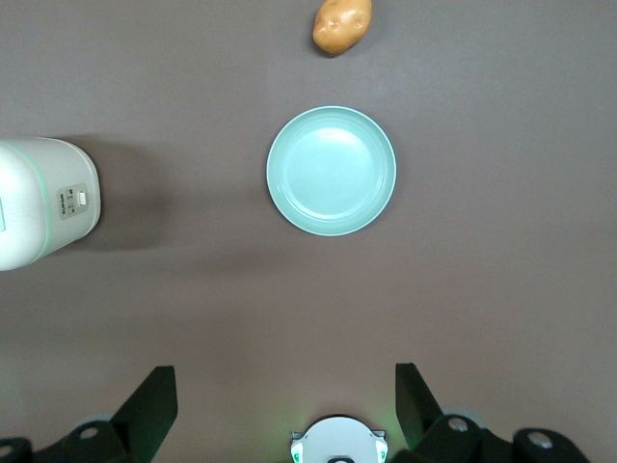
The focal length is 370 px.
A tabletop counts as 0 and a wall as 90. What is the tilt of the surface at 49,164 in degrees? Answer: 85 degrees
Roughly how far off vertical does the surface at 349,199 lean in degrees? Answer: 89 degrees
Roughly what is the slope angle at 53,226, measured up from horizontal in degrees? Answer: 87 degrees
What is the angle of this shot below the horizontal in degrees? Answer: 75 degrees
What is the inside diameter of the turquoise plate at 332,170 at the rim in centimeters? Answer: 19 centimeters
